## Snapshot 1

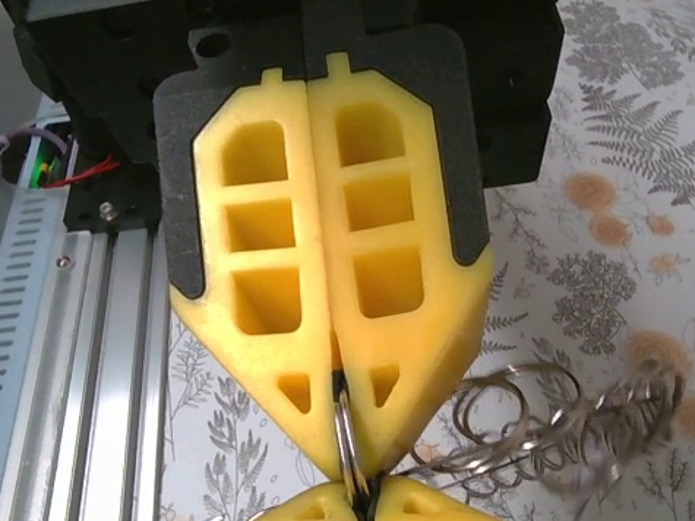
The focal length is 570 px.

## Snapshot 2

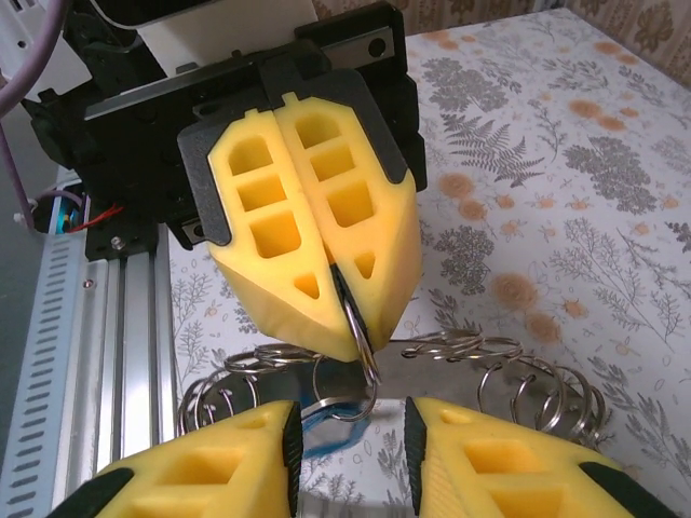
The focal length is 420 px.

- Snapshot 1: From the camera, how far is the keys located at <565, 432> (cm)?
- 32.7 centimetres
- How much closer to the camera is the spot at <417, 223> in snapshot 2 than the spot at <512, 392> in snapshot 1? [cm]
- 24.0 centimetres
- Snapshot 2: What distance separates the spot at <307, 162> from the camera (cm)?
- 10.3 centimetres
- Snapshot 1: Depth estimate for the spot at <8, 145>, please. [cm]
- 49.6 centimetres
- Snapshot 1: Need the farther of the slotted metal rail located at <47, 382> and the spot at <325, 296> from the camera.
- the slotted metal rail located at <47, 382>
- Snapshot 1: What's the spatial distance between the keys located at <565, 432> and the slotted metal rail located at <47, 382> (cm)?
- 32.1 centimetres
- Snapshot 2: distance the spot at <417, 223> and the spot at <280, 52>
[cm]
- 6.9 centimetres
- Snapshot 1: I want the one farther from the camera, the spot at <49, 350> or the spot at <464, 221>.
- the spot at <49, 350>
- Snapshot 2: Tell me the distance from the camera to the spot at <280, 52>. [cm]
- 12.6 centimetres
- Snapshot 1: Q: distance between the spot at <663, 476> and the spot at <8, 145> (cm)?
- 55.0 centimetres
